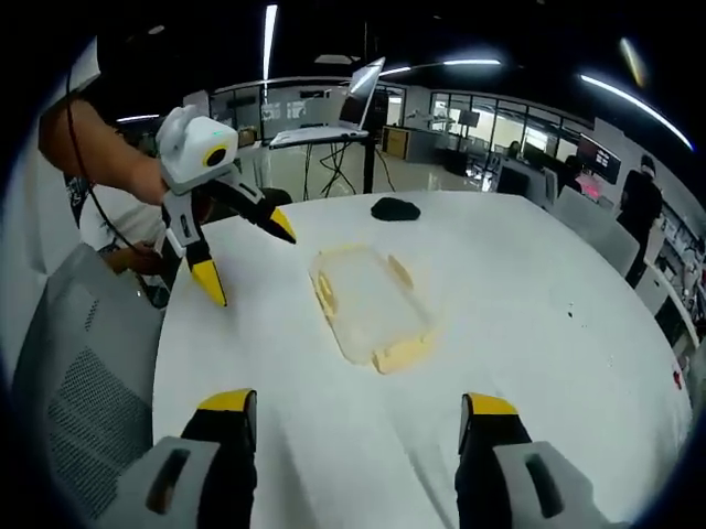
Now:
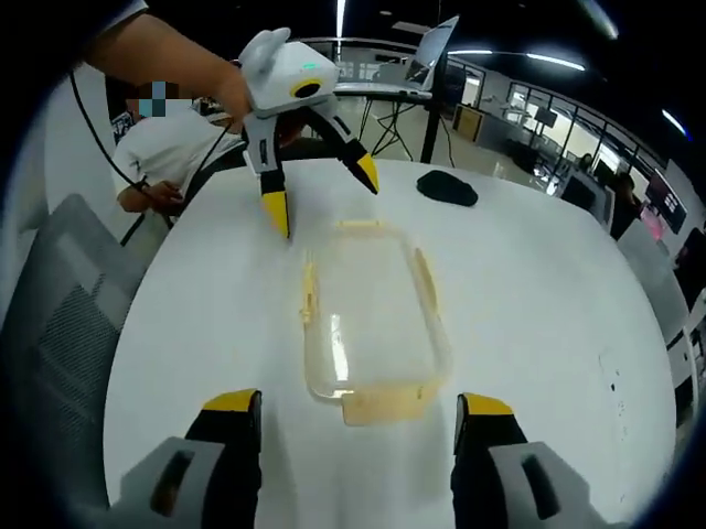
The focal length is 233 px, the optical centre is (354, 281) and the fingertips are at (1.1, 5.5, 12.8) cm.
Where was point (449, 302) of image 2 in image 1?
[421, 287]
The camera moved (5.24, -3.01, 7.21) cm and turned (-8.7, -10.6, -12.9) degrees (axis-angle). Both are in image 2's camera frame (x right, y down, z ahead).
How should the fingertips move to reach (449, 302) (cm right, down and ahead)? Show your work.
In image 1: (421, 287)
Lens distortion: small
Without the rotation = (421, 287) rotated by (8.7, 10.6, 12.9) degrees = (472, 272)
Parallax in y = 272 − 302 = -30 px
Pixels from centre = 272 − 281 = -9 px
Depth = (focal length × move down − pixels from centre × move ahead) / parallax = (233 × (-3.01) − (-9) × 7.21) / (-30) = (-701.33 − (-64.89)) / (-30) = -636.44 / (-30) = 21.2 cm
Right of the camera ≈ 9.2 cm
Down from the camera ≈ 2.1 cm
Offset = (right, down, depth) − fingertips = (9.2, 2.1, 21.2) − (1.1, 5.5, 12.8) = (8.1, -3.4, 8.4) cm
Is that point where the fingertips would close? no
